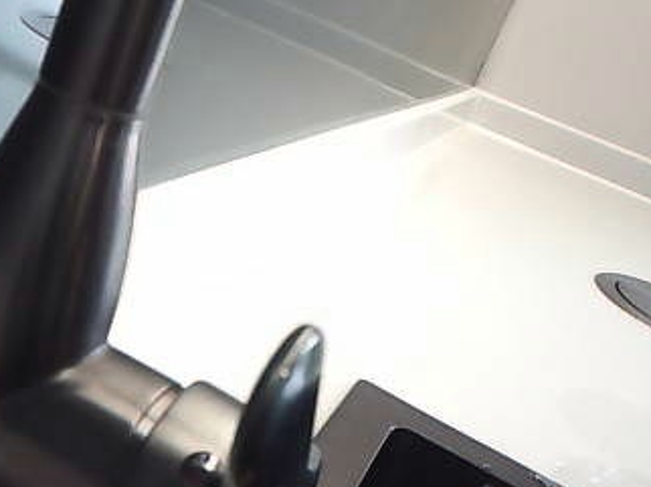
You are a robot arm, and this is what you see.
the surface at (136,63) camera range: 17.9 cm
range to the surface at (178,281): 48.0 cm
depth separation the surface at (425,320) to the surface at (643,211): 61.8 cm
